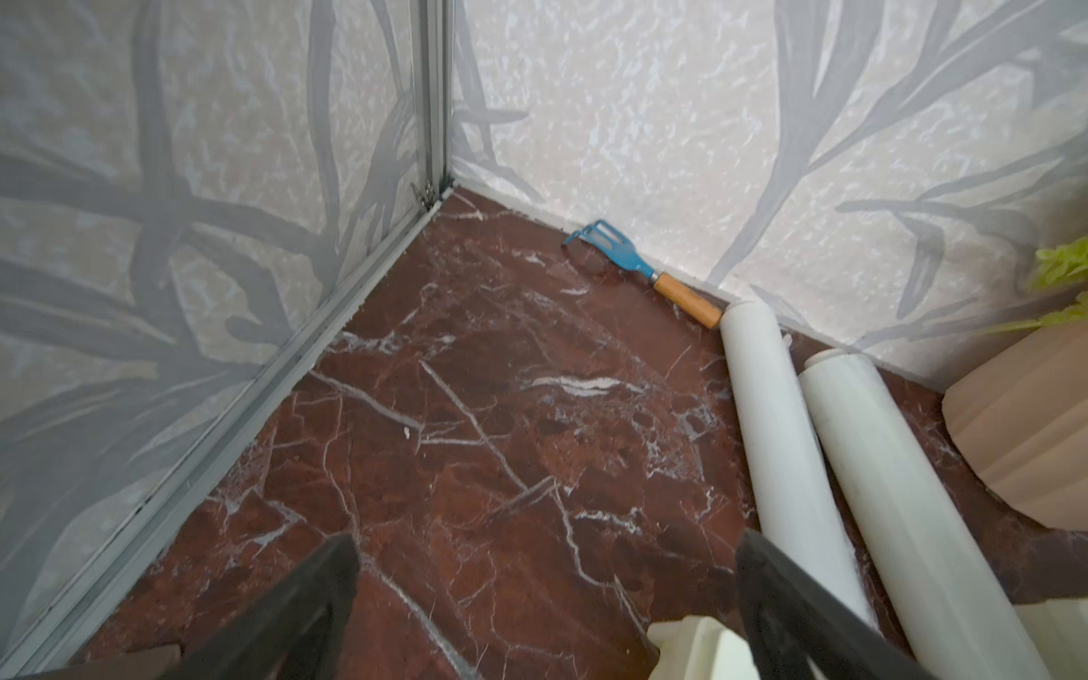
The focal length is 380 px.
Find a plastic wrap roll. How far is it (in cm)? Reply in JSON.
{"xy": [969, 638], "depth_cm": 25.9}
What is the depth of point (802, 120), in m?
0.359
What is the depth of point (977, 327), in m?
0.439
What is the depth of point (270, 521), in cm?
25.8
